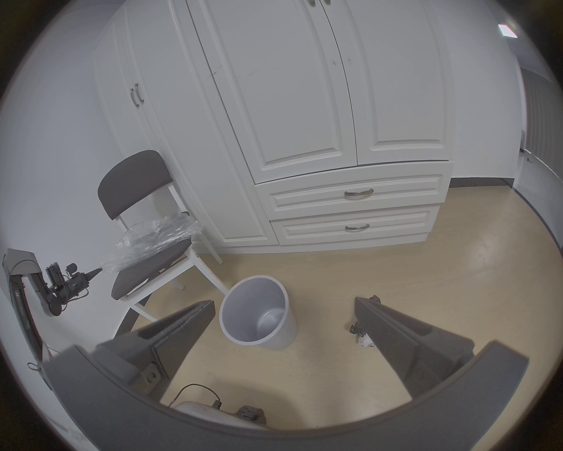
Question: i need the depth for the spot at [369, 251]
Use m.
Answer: 0.711 m or so.

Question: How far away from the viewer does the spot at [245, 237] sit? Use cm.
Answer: The camera is 84.6 cm from the spot at [245, 237].

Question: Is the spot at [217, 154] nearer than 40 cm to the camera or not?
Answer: Nope.

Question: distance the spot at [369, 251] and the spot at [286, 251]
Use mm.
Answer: About 455 mm.

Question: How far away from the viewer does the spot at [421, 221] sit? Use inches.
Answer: It's 21.4 in away.

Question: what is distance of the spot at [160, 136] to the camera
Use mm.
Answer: That's 511 mm.

